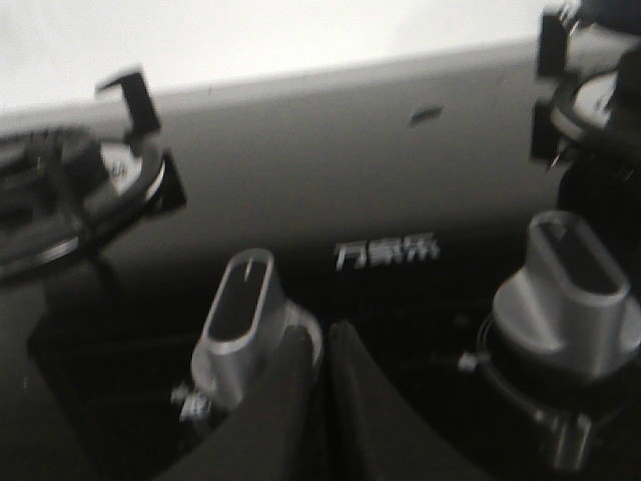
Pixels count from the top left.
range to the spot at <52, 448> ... 16cm
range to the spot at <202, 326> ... 20cm
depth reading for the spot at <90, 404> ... 17cm
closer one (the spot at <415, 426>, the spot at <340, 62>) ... The spot at <415, 426>
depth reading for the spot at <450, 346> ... 18cm
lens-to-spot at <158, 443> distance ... 15cm
